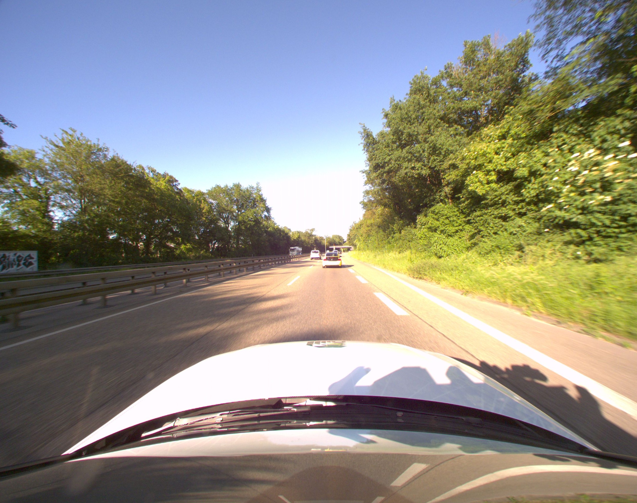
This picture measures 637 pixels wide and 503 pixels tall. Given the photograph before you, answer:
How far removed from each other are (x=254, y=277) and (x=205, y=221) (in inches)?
1469

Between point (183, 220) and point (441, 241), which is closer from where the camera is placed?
point (441, 241)

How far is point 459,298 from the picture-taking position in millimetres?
7428

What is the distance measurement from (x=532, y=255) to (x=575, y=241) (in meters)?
1.40

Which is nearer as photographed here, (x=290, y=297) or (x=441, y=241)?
(x=290, y=297)

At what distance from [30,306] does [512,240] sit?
1670 centimetres

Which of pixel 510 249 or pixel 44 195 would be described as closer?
pixel 510 249

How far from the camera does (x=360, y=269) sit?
65.0 feet

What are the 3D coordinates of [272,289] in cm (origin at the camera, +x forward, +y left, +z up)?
(961, 202, -157)

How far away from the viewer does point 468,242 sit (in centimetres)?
1601

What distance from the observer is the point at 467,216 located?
17.4 meters

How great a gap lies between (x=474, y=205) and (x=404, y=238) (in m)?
13.7

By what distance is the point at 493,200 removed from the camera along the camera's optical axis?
1307cm

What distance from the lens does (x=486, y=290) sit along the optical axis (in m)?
7.36

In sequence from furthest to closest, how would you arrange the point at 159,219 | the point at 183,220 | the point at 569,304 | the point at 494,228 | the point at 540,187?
the point at 183,220 > the point at 159,219 > the point at 494,228 > the point at 540,187 > the point at 569,304

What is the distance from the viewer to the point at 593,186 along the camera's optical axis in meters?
7.96

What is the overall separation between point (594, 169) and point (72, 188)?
34.3 meters

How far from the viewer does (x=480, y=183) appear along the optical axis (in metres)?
12.8

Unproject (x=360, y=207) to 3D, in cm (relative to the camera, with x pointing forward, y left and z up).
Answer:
(3361, -536, 594)

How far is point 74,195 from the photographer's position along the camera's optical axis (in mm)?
22029

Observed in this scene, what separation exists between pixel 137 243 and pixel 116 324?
28.2 meters

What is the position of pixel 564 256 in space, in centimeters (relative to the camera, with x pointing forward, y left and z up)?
(897, -909, -25)

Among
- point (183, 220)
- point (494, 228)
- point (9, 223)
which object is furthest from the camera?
point (183, 220)
